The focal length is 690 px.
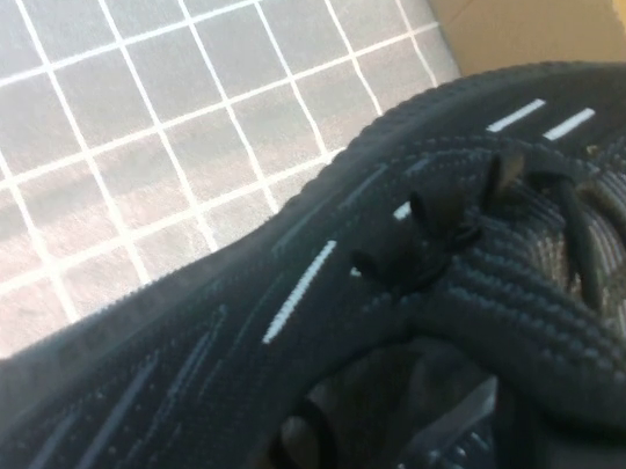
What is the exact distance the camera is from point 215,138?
374 millimetres

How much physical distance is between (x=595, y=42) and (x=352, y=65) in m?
0.14

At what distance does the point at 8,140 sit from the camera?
0.35 metres

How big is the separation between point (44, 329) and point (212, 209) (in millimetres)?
103

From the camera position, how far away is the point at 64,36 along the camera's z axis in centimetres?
36.5

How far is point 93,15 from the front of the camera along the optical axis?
37.0 cm

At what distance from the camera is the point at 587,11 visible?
30.4 cm

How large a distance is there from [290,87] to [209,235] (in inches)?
3.74

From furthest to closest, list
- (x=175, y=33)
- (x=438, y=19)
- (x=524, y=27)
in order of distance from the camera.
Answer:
(x=438, y=19), (x=175, y=33), (x=524, y=27)

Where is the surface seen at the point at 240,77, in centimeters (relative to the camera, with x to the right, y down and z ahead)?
(-4.0, -8.6, 38.3)

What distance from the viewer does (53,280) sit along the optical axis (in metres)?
0.34

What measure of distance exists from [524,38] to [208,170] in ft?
0.56

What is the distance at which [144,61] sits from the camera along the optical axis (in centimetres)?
37.2

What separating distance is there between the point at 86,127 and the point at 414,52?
18.9 cm

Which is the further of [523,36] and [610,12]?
[523,36]

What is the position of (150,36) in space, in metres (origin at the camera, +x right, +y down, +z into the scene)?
(-0.087, -0.106, 0.375)

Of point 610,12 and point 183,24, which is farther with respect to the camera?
point 183,24

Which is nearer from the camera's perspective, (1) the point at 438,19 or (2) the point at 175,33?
(2) the point at 175,33

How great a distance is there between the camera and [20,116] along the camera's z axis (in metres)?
0.35

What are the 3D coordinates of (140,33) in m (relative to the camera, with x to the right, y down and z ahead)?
(-0.092, -0.107, 0.374)

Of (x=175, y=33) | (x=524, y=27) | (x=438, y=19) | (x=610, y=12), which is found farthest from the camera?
(x=438, y=19)

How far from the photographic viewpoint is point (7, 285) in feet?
1.11

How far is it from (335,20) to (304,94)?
4.8 cm
